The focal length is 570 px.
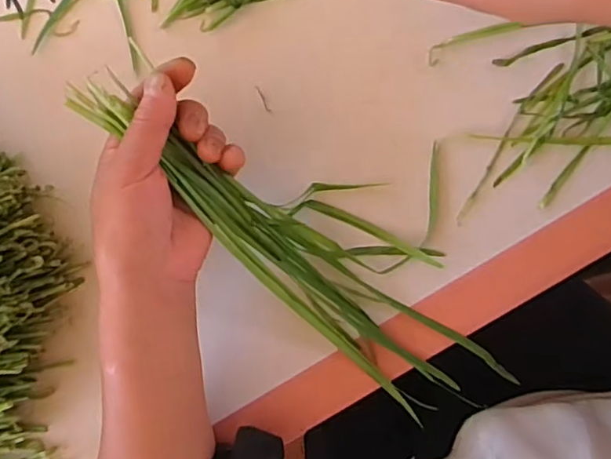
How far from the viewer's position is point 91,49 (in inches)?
15.76

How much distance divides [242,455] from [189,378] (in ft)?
0.18

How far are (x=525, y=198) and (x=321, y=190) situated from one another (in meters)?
0.13

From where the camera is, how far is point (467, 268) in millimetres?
365

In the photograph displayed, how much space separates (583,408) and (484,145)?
0.17 m

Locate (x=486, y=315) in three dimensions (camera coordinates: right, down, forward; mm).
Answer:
(114, 54, 362)

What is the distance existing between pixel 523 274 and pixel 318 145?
15.4 cm

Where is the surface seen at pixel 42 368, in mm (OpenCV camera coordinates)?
(-180, 95, 393)

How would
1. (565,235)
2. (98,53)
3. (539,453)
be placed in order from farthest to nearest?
(98,53) → (565,235) → (539,453)

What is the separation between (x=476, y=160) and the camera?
36.5cm

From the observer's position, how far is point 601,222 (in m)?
0.35

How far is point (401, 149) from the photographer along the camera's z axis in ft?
1.23

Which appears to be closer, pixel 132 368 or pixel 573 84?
pixel 132 368

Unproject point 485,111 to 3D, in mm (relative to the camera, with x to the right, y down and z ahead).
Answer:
(114, -75, 365)

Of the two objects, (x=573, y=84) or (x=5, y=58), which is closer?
(x=573, y=84)

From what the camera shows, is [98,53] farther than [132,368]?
Yes

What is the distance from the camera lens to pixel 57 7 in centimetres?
40.8

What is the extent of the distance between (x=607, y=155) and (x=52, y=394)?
0.40 metres

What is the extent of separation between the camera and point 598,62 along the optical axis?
354mm

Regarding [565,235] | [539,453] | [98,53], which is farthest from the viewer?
[98,53]

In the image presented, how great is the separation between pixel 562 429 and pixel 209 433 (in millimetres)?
201

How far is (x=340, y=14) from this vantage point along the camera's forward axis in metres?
0.38

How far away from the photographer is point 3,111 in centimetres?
40.6
